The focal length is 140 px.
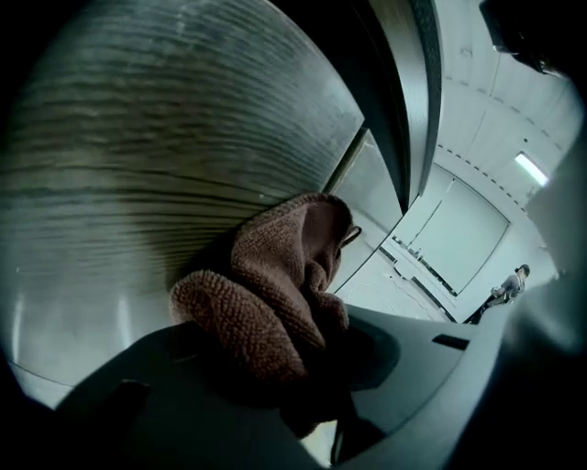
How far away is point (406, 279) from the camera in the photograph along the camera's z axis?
2135mm

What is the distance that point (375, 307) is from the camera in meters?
1.068

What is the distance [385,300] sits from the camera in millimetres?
1230

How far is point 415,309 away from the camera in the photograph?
52.10 inches

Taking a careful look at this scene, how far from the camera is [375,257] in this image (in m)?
2.391

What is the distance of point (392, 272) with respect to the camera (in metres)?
2.126

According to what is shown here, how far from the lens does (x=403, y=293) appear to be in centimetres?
159.1
